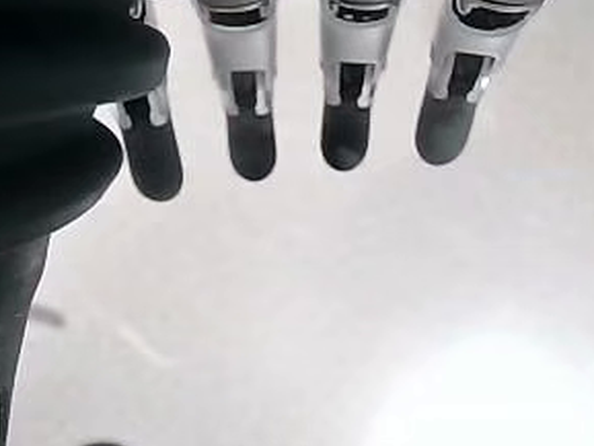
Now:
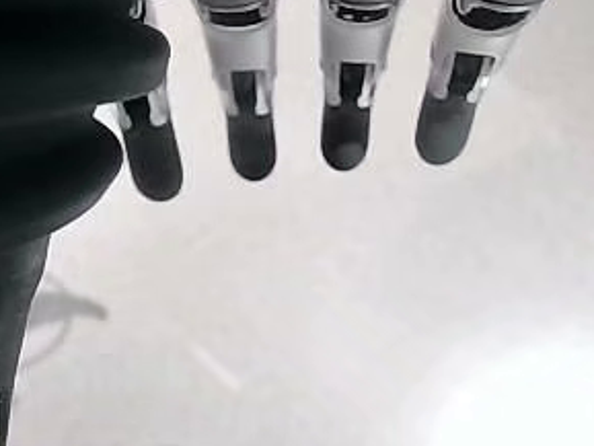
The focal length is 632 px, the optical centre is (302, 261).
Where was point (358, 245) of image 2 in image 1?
[297, 228]
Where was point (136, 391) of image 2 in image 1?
[67, 380]
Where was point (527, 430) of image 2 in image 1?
[463, 409]
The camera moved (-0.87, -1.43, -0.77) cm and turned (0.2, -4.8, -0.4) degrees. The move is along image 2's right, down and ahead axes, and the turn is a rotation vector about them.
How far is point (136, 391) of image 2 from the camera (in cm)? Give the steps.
Same point in image 1: (67, 380)
Lens distortion: small
With the camera's turn undone = (67, 380) rotated by (-0.2, 4.8, 0.4) degrees = (125, 378)
Parallax in y = 378 − 391 = -13 px
Pixels from centre = 378 − 261 = 117 px
Depth = (focal length × move down − pixels from centre × move ahead) ÷ parallax = (632 × (-1.43) − 117 × (-0.77)) ÷ (-13) = (-903.76 − (-90.09)) ÷ (-13) = -813.67 ÷ (-13) = 62.6 cm
